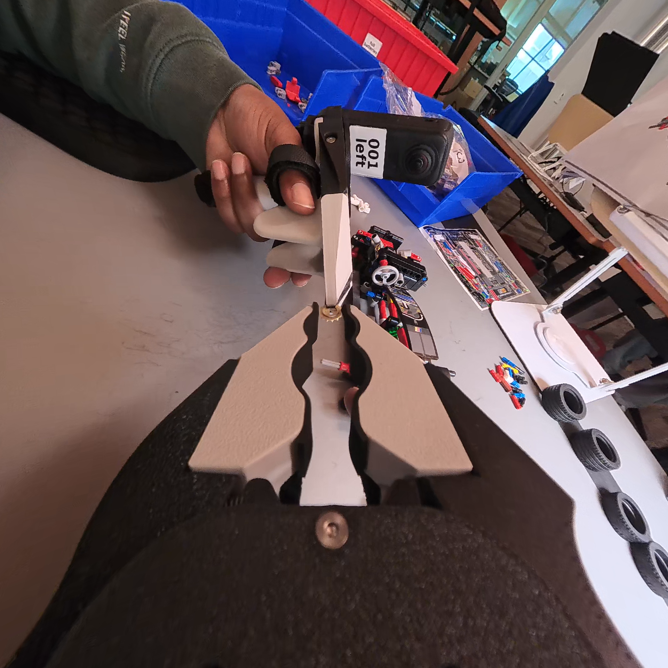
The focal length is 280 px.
> Depth reading at the short red-tipped axle at (334, 365), in mm?
212 millimeters.
> Could you estimate how far the grey table at (108, 289) is from the camera, in mm?
185 millimeters.
> Tell me how far into the scene the small tan gear at (331, 312) sits, measured from the camera. Measure in mm.
157 millimeters.
> Check: the printed sheet at (473, 260) nearer than 230 millimeters to camera?
No.
> Range to the partly built lego car at (390, 275), in mm?
256 millimeters.
> Tell me how far it is between the printed sheet at (473, 260) and the partly built lego car at (390, 275). Measure in mm.
297 millimeters.
